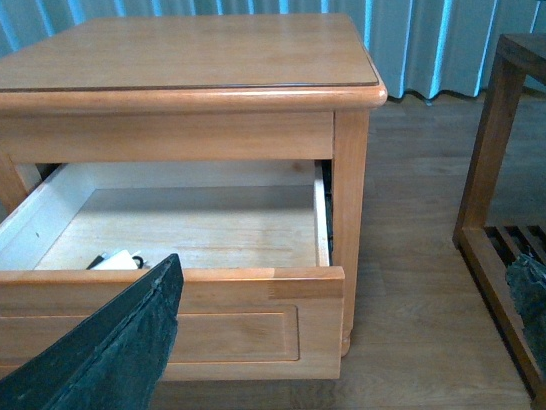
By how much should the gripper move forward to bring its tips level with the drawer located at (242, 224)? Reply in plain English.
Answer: Around 34.8 cm forward.
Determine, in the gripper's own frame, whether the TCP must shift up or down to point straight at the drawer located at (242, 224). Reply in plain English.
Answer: Move the gripper down.
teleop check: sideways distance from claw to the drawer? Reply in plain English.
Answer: Estimate: 9.4 cm to the left.
